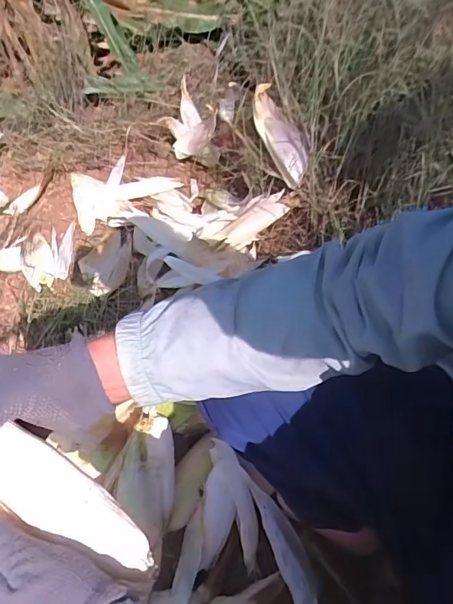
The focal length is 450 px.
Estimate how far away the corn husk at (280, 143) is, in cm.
90.4
